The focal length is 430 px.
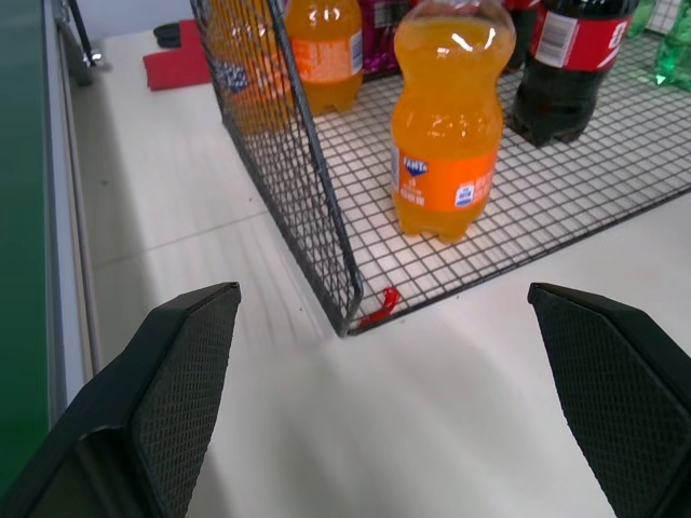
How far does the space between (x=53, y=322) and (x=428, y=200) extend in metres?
0.19

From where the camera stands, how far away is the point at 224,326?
0.311ft

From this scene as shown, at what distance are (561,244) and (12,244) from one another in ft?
0.99

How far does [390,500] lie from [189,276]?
0.575 feet

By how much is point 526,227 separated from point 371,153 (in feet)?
0.44

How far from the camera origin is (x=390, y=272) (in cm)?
26.7

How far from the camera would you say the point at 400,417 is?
20.7 centimetres

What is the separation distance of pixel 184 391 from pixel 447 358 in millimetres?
178

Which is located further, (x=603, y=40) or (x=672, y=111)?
(x=672, y=111)

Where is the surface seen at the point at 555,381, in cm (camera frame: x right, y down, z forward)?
(4.6, 2.7, 9.3)

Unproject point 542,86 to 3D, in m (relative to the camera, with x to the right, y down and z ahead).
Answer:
(0.147, -0.130, 0.317)

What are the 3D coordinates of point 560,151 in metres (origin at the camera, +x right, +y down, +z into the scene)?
(0.176, -0.089, 0.347)

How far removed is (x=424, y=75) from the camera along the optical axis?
209mm

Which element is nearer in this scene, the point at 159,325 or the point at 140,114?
the point at 159,325

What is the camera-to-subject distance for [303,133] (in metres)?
0.16

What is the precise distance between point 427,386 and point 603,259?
0.15 meters

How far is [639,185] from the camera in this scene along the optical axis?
31.4 cm

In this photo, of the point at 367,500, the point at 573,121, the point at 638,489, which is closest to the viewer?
the point at 638,489

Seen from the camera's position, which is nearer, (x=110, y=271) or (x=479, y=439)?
(x=479, y=439)

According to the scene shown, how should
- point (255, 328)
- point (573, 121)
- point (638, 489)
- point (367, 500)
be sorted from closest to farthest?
1. point (638, 489)
2. point (367, 500)
3. point (255, 328)
4. point (573, 121)

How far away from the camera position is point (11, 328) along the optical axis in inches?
6.23

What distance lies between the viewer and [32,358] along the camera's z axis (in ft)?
0.49

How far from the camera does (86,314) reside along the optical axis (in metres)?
0.17
